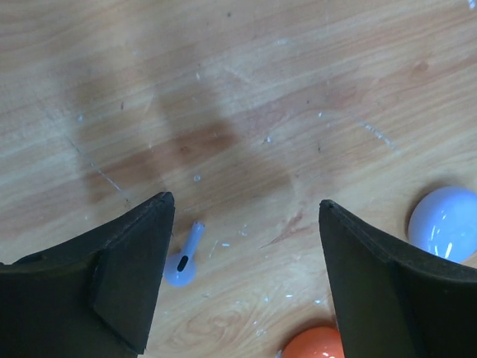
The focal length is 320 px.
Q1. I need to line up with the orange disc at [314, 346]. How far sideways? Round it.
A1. 4 cm right, approximately.

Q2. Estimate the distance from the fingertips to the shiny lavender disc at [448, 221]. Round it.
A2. 12 cm in a straight line.

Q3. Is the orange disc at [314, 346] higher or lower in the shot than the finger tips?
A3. In the shot, the orange disc at [314, 346] appears lower than the finger tips.

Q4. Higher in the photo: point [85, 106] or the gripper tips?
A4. Point [85, 106] is higher in the photo.

